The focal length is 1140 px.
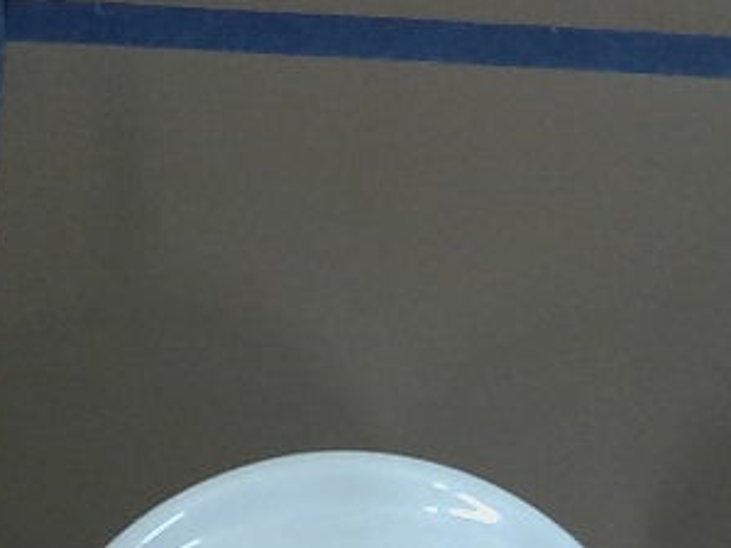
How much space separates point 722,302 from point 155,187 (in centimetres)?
12.7

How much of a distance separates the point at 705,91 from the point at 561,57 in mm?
33

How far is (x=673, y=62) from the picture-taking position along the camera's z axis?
262 mm

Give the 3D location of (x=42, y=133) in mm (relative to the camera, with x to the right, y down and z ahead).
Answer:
(-71, -31, 248)

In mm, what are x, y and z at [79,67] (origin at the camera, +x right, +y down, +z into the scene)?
(-63, -46, 251)

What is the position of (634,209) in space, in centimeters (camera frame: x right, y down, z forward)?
(5.9, -1.4, 25.7)

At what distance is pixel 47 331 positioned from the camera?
24.2 centimetres

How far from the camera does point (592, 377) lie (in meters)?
0.251

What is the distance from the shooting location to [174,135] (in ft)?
0.821

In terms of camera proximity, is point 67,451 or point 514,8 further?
point 514,8

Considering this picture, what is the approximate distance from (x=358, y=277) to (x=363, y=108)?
1.48 inches

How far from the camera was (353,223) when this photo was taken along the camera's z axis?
0.251 m

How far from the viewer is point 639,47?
26.1 centimetres

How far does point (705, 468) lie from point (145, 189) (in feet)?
0.446

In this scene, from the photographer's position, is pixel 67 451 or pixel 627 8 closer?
pixel 67 451

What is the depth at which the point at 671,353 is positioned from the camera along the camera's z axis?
25.3 centimetres

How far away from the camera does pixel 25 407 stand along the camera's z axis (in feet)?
0.786

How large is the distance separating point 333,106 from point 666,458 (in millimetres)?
106

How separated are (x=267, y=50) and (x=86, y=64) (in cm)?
4.0

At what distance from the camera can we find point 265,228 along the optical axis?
249mm
